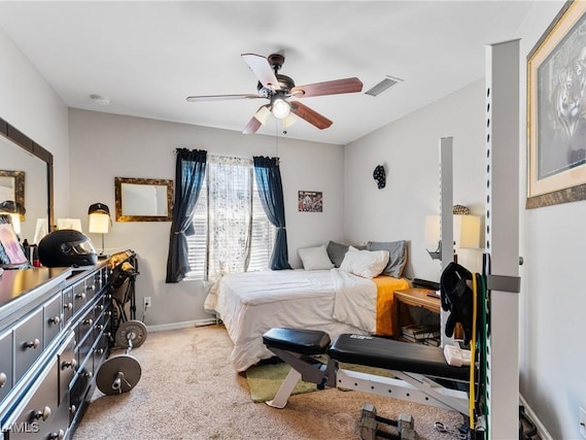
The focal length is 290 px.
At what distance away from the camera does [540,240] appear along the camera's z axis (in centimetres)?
173

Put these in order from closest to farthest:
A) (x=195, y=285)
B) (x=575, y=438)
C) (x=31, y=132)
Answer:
(x=575, y=438) < (x=31, y=132) < (x=195, y=285)

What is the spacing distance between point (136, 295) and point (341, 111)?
337cm

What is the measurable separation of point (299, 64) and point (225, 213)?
2294 millimetres

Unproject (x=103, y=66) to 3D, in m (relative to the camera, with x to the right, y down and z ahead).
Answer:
(-1.59, -1.29, 2.47)

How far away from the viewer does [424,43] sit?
84.0 inches

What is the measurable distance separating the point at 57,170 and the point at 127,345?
1932 millimetres

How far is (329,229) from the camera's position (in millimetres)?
4795

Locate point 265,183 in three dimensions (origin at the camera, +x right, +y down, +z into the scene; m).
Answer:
(-0.41, -0.53, 4.28)

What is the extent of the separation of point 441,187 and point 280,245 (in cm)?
268

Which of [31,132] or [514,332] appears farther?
[31,132]

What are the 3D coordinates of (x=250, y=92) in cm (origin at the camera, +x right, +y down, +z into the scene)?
(-42, -128, 292)

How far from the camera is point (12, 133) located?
206 centimetres

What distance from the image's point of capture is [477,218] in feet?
8.34

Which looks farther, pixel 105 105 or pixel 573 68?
pixel 105 105

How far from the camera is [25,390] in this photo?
105cm

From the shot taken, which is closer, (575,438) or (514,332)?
(514,332)

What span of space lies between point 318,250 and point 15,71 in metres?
3.70

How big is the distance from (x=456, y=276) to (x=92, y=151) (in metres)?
3.95

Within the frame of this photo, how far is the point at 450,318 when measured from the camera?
3.76ft

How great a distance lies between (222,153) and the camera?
4.09m

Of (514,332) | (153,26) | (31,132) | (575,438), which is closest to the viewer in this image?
(514,332)

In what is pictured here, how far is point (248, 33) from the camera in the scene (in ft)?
6.61
